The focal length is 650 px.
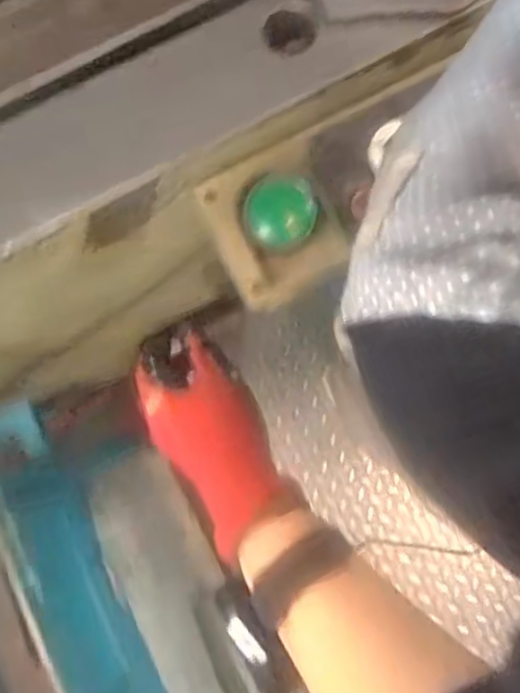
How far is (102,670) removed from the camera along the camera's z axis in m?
1.058

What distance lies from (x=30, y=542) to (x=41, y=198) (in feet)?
2.043

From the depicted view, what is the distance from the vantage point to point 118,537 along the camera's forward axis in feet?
5.039

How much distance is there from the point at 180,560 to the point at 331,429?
51.0 centimetres

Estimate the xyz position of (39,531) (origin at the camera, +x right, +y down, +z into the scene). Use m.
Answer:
(-0.318, 0.263, 1.076)

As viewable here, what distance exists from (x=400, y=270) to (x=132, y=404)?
1.624 m

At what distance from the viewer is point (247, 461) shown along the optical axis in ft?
1.468

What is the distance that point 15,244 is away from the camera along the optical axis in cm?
61.9

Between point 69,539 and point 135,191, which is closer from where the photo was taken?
point 135,191

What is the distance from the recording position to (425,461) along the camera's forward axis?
0.268 m

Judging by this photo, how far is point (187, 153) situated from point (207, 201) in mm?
70

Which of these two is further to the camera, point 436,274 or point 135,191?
point 135,191

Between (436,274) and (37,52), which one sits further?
(37,52)

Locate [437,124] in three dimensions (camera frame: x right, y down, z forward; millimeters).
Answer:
(76, -95, 259)

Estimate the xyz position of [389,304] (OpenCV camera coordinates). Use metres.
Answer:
(0.049, -0.016, 0.238)

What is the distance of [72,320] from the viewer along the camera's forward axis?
2.940 feet

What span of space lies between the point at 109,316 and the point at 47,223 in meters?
0.321

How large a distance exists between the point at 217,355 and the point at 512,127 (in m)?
0.294

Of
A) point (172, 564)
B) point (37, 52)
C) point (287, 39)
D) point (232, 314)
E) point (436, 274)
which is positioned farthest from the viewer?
point (172, 564)

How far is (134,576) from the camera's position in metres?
1.550

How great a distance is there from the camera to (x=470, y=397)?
0.897 feet

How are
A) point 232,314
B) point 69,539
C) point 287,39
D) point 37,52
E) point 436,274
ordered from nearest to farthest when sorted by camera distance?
point 436,274, point 287,39, point 37,52, point 69,539, point 232,314

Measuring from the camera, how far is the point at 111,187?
60.3cm
